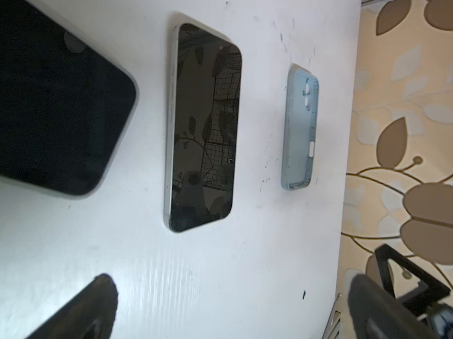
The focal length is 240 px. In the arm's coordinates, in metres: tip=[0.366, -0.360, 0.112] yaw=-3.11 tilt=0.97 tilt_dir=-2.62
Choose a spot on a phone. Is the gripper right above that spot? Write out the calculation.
Phone: pixel (207, 57)
Where the gripper would land: (114, 232)
Gap right in the image ~ 0.070 m
Gap up in the image ~ 0.115 m
Image right, in the arm's axes = (cos(yaw), sin(yaw)) = (cos(-3.11), sin(-3.11)) = (-1.000, -0.032)
Image up, in the arm's axes = (-sin(yaw), cos(yaw)) = (0.032, -1.000)
Move = gap right * image right + gap up * image up = 0.070 * (-1.000, -0.032) + 0.115 * (0.032, -1.000) = (-0.066, -0.117) m
Goal = tip + move = (0.366, -0.360) + (-0.066, -0.117) = (0.300, -0.477) m
Distance to move = sqrt((-0.066)**2 + (-0.117)**2) = 0.134 m
Lined up (within 0.02 m)? 0.134 >= 0.02, so no
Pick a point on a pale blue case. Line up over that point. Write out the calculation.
Pale blue case: pixel (302, 85)
Where the gripper would land: (114, 232)
Gap right in the image ~ 0.253 m
Gap up in the image ~ 0.122 m
Image right, in the arm's axes = (cos(yaw), sin(yaw)) = (cos(-3.11), sin(-3.11)) = (-1.000, -0.032)
Image up, in the arm's axes = (-sin(yaw), cos(yaw)) = (0.032, -1.000)
Move = gap right * image right + gap up * image up = 0.253 * (-1.000, -0.032) + 0.122 * (0.032, -1.000) = (-0.249, -0.130) m
Goal = tip + move = (0.366, -0.360) + (-0.249, -0.130) = (0.117, -0.490) m
Distance to move = sqrt((-0.249)**2 + (-0.130)**2) = 0.281 m
Lined up before moving (within 0.02 m)? 0.281 >= 0.02, so no
